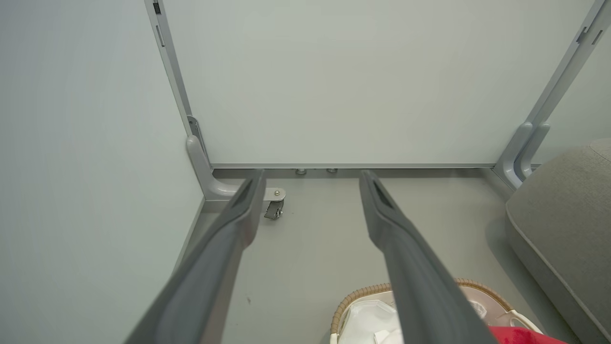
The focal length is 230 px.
Say the depth of the spot at 64,253.
21.9 centimetres
Camera distance of the spot at 58,177?
21.4 centimetres
The spot at 69,189 from the spot at 58,177, distance?
1.8 centimetres
Say which is nearer to the lens: the spot at 69,189 or the spot at 361,75.
the spot at 69,189
Q: distance between the spot at 492,66 and the spot at 394,41?
26.8 centimetres
How far back from the lens is the spot at 394,41?
50.9 centimetres
